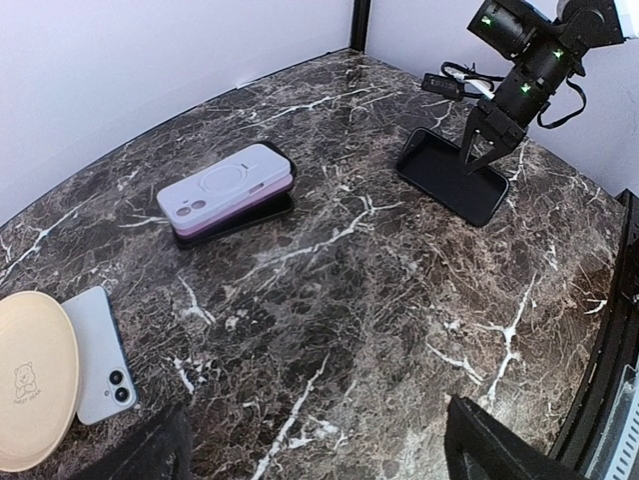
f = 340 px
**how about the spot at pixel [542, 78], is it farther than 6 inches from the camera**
yep

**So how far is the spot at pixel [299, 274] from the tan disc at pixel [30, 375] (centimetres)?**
32.1 centimetres

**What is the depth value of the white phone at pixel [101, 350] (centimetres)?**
Its depth is about 28.7 centimetres.

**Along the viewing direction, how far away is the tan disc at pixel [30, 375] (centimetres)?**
Looks like 25.9 centimetres.

